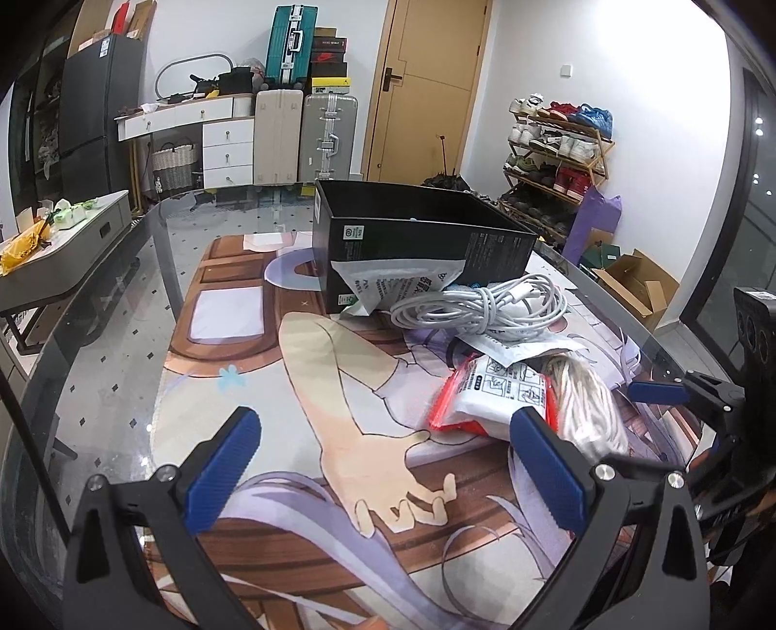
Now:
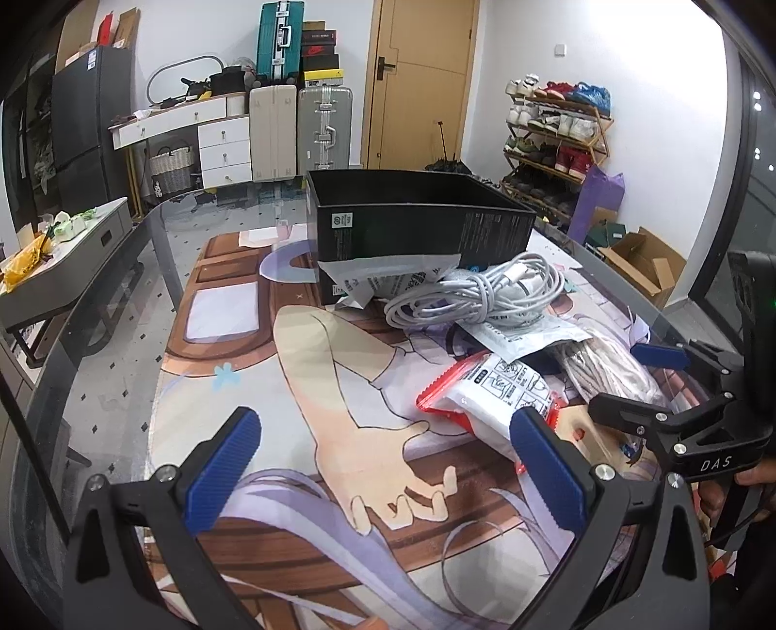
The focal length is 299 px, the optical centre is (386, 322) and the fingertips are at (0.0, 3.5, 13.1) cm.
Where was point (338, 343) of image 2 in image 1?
[342, 351]
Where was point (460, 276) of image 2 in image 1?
[464, 288]
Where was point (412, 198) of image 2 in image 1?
[420, 215]
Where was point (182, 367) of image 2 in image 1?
[185, 366]
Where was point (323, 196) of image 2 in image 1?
[336, 207]
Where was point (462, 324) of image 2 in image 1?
[462, 336]
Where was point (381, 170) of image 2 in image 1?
[390, 184]
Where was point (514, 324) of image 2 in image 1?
[513, 339]
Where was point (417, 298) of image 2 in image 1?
[422, 303]
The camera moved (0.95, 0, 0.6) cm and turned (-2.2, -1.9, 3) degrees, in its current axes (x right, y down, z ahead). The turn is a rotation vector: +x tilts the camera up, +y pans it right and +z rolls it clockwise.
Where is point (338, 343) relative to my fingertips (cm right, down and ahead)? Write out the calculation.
Match in image 1: (342, 351)
Lens distortion: too large to triangulate
Depth ≈ 18.6 cm
Right of the camera = (x - centre x) * depth / focal length = (338 - 386) * 18.6 / 299 = -3.0 cm
Down from the camera = (y - centre y) * depth / focal length = (343 - 322) * 18.6 / 299 = 1.3 cm
From the fingertips = (right, down, depth) - fingertips = (-3.0, 1.3, 18.6) - (0.0, 3.5, 13.1) = (-3.0, -2.2, 5.5) cm
Between the fingers? no
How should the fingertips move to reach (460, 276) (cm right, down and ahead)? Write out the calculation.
Match in image 1: (464, 288)
Lens distortion: small
Without the rotation = (464, 288) rotated by (2.2, 1.9, -3) degrees = (473, 272)
Parallax in x = 473 - 460 = 13 px
Pixels from centre = 473 - 386 = 87 px
Depth = (focal length * move right - pixels from centre * move ahead) / parallax = (299 * 0.95 - 87 * 0.6) / 13 = (284.05 - 52.2) / 13 = 231.85 / 13 = 17.8 cm
Right of the camera = (x - centre x) * depth / focal length = (460 - 386) * 17.8 / 299 = 4.4 cm
Down from the camera = (y - centre y) * depth / focal length = (276 - 322) * 17.8 / 299 = -2.7 cm
From the fingertips = (right, down, depth) - fingertips = (4.4, -2.7, 17.8) - (0.0, 3.5, 13.1) = (4.4, -6.2, 4.7) cm
Between the fingers? no
